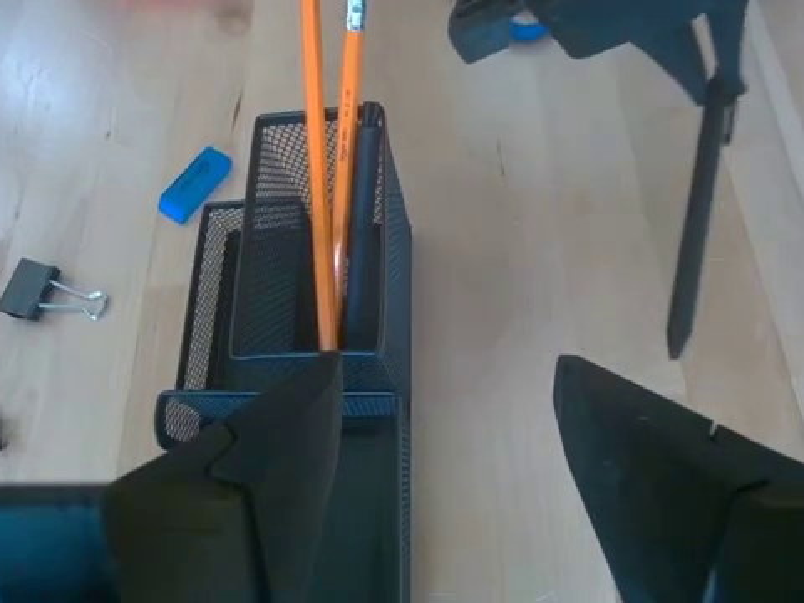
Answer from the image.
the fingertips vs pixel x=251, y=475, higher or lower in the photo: higher
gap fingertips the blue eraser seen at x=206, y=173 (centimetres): 27
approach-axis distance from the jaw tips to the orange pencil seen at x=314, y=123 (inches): 5
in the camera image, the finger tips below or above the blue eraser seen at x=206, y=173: below
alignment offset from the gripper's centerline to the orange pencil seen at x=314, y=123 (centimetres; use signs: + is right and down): -4, -5
